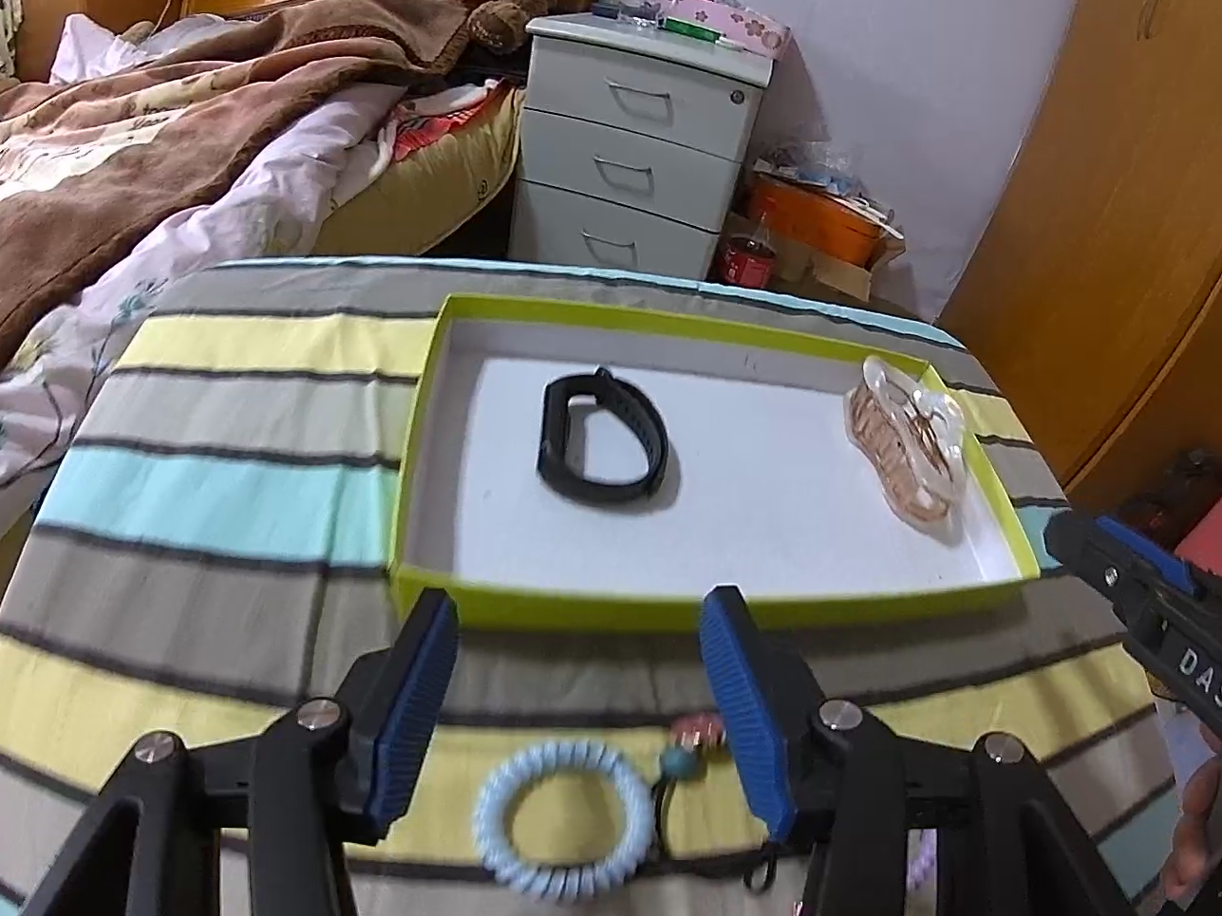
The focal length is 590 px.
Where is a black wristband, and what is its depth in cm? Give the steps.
Position in the image: (613, 394)
Edges: (541, 429), (667, 442)
Apparent size = √((667 - 541)² + (442 - 429)²) = 127 px
Physical size ≈ 5.3 cm
Distance from the camera = focal length × physical size / apparent size = 590 × 5.3 / 127 = 24.6 cm
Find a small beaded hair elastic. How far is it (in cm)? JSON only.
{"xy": [555, 883], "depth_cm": 13.7}
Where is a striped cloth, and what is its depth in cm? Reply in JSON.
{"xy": [197, 583], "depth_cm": 18.2}
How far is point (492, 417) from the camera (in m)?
0.261
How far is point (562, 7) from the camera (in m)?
1.005
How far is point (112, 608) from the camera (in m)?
0.165
